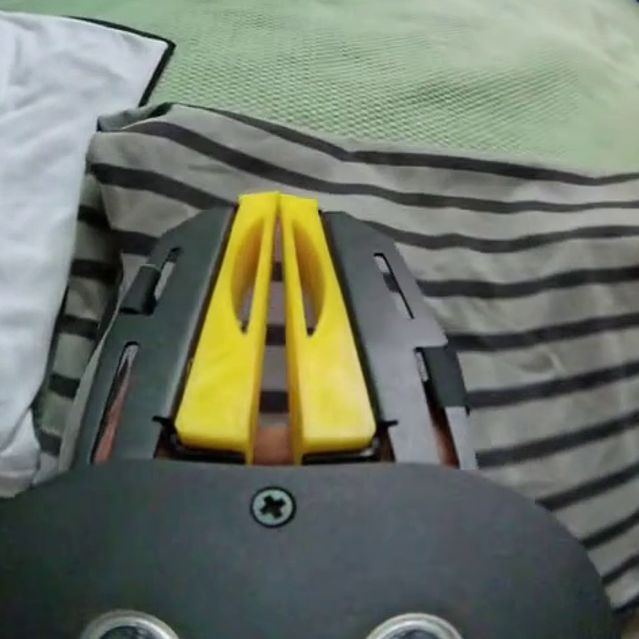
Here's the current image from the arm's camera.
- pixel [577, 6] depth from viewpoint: 59.4 cm
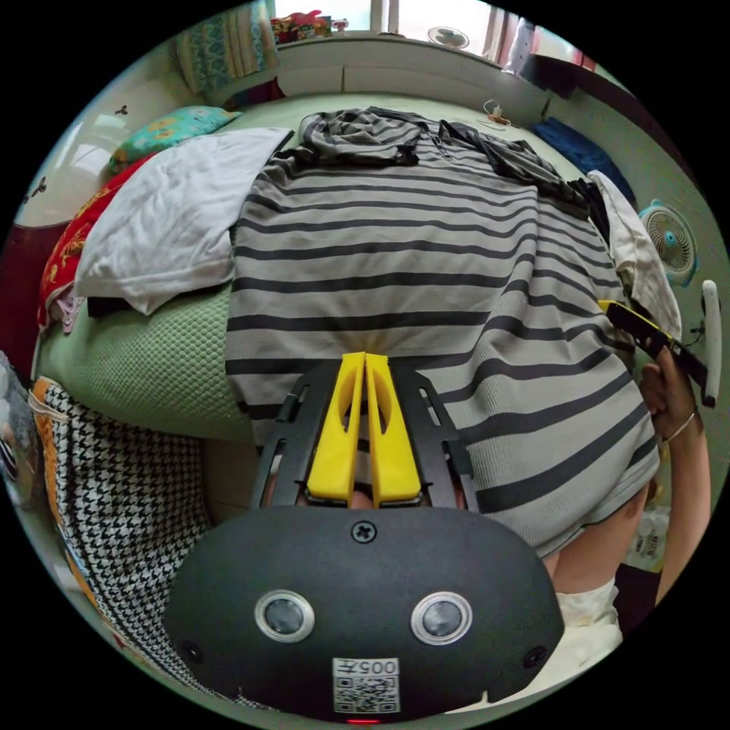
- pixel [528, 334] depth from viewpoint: 18.3 cm
